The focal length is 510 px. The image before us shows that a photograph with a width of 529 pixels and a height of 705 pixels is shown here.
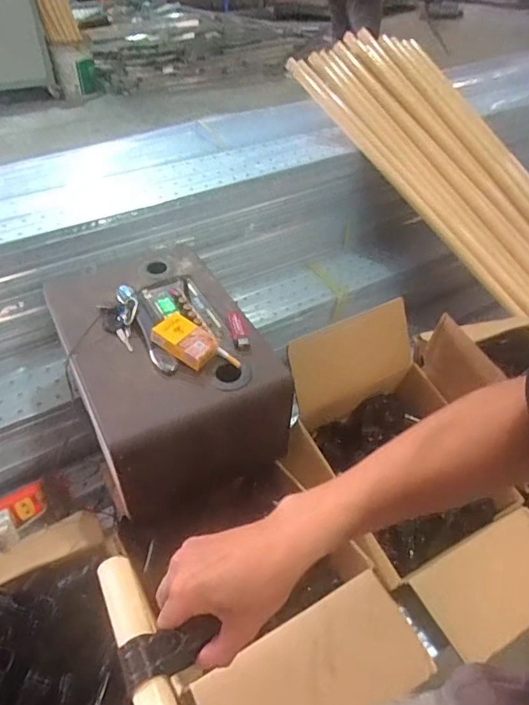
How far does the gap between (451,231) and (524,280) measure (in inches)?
8.55

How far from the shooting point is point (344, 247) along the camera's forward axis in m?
1.35

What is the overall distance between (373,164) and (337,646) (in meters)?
1.10

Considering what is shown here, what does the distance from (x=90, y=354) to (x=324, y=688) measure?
53.3 centimetres

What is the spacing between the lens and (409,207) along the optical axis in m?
1.40

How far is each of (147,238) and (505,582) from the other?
0.90 metres

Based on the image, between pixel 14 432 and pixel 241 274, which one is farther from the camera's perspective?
pixel 241 274

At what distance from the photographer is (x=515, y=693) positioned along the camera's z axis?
40.1 cm

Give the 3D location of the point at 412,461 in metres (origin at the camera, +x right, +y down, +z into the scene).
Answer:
(0.114, 0.084, 0.393)

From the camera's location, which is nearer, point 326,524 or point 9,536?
point 326,524

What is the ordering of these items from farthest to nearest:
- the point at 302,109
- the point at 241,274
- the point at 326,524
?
the point at 302,109 > the point at 241,274 > the point at 326,524

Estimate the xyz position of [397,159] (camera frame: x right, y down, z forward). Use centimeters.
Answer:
(33.8, -49.0, 129.4)

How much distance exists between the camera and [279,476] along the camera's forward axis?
3.008 ft

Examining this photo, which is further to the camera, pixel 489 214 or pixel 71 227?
pixel 489 214

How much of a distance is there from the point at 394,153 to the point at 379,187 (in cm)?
9.0

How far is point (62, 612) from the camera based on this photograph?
709 mm

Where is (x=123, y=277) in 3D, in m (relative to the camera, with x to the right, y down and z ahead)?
(-0.243, -0.129, 0.882)

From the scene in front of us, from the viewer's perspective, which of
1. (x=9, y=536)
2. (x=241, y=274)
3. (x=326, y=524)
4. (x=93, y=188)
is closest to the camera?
(x=326, y=524)

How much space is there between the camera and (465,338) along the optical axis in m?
0.90

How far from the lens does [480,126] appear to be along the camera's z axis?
4.776 ft

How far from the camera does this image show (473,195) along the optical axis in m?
1.31

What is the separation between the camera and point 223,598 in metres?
0.36

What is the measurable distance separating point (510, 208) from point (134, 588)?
1318mm
